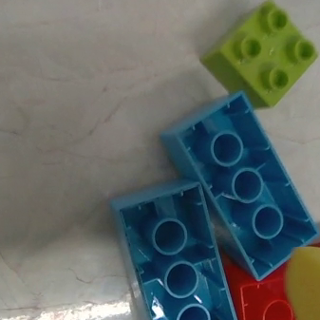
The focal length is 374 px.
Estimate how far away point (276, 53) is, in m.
0.146
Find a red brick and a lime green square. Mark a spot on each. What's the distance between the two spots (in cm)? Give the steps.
Red brick: at (259, 315), depth ≈ 13.7 cm
Lime green square: at (263, 64), depth ≈ 14.5 cm
Difference in the image plane ≈ 9.4 cm
Depth difference = 14.5 - 13.7 = 0.8 cm
Straight-line distance = √(difference in the image plane² + depth difference²) = √(9.4² + 0.8²) = 9.4 cm
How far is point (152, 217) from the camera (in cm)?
13.3
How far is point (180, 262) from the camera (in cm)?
13.0
